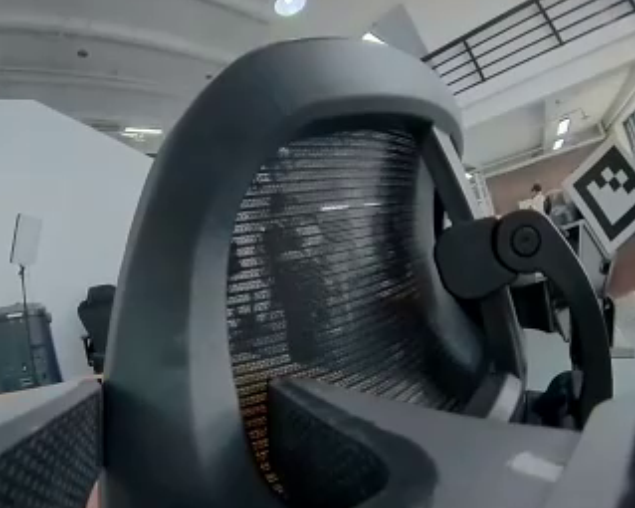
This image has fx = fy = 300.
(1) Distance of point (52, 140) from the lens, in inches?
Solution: 91.8 in
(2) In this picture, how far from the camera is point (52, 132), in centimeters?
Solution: 233.7 cm
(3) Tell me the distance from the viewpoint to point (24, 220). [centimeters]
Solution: 142.1 cm
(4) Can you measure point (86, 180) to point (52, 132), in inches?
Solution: 29.0 in
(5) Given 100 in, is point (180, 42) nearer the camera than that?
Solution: nope
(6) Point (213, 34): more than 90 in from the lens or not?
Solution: yep
